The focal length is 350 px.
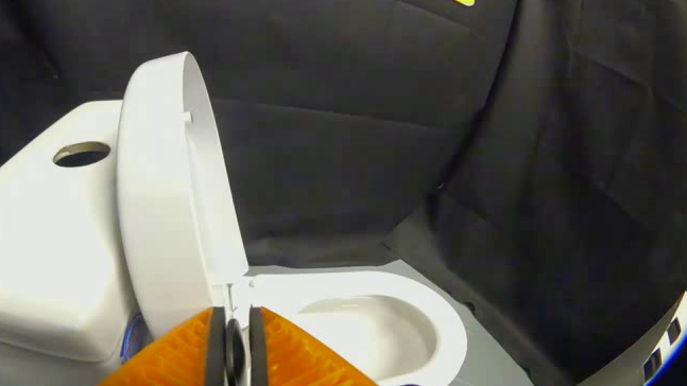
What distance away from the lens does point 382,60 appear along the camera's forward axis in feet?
2.943

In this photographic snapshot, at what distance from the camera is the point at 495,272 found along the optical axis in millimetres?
1204

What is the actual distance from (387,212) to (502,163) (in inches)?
18.68

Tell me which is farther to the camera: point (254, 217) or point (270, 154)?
point (254, 217)

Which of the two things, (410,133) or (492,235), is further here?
(492,235)

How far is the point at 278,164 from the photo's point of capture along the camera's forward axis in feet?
3.145

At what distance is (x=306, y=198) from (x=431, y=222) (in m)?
0.605

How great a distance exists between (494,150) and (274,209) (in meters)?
0.809

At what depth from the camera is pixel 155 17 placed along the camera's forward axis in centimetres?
59.8

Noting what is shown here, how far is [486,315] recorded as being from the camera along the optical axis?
1202 millimetres

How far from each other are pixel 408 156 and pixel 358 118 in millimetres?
267

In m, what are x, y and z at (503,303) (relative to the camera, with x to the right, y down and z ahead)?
(0.641, 0.475, 1.166)

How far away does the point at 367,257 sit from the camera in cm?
133.6

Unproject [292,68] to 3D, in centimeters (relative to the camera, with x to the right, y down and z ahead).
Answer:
(-11.3, -35.3, 80.6)

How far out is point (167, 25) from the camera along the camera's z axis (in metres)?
0.620

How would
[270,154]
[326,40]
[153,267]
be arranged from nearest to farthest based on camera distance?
[153,267], [326,40], [270,154]

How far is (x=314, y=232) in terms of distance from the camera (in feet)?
3.903
